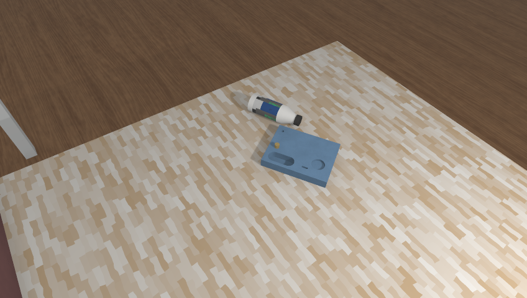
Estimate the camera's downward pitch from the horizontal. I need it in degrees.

49

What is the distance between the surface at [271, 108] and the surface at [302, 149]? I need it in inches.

5.9

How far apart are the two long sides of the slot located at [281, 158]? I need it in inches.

1.2

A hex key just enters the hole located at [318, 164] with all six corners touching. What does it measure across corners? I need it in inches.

1.3

